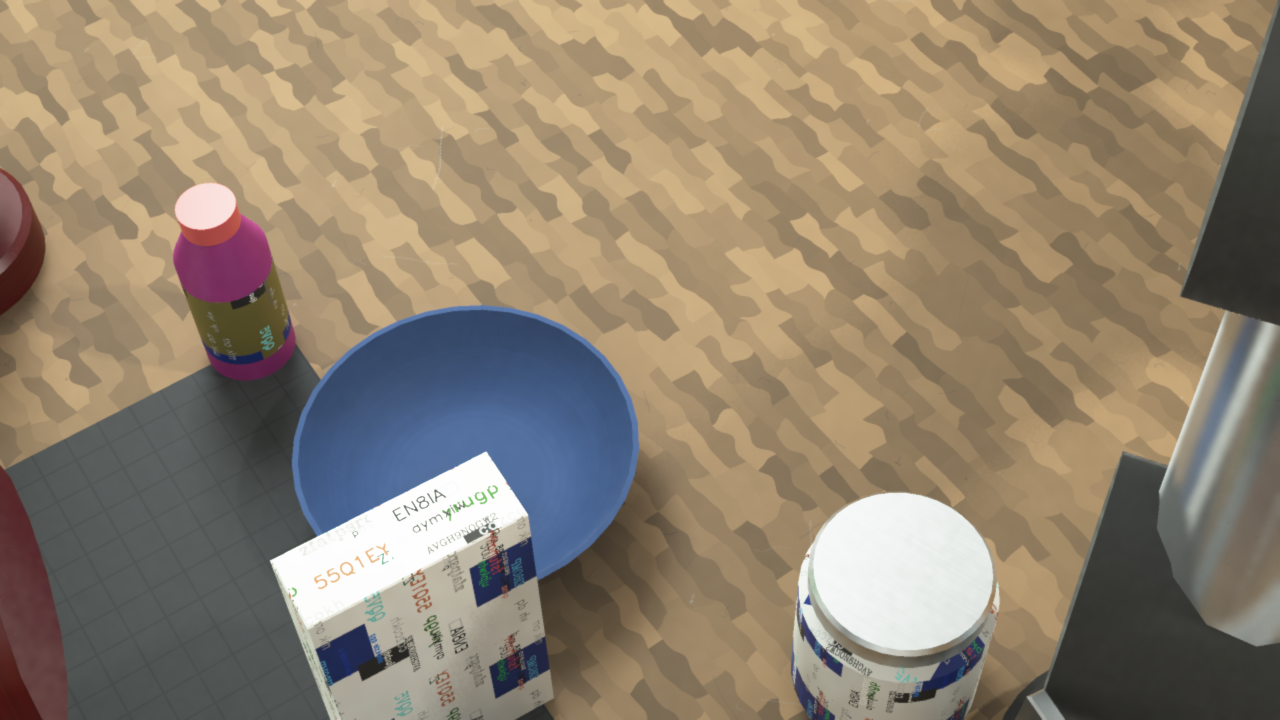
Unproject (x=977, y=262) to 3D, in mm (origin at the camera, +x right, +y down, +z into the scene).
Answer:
(189, -55, 1031)

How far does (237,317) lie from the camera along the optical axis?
94.9cm

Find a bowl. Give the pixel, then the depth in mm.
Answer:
[465,410], 975 mm

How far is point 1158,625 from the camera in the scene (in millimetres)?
647

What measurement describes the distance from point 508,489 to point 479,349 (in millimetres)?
237

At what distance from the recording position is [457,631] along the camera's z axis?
781mm

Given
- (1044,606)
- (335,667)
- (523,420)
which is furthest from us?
(523,420)

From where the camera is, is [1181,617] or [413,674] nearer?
[1181,617]

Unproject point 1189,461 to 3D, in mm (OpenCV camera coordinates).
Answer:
(189, 35, 633)

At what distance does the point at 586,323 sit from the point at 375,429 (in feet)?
0.437

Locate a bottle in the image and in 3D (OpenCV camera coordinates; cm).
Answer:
(231,285), at (-20.7, -3.8, 92.9)

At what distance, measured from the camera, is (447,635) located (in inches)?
30.65

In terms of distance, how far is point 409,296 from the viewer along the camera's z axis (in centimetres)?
102.6

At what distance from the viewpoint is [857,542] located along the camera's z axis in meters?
0.810

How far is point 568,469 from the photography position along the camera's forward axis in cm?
95.0

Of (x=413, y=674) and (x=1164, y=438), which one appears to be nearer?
(x=413, y=674)

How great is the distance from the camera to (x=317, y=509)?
90.9 centimetres

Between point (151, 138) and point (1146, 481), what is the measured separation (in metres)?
0.664

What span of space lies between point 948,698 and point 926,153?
0.378m
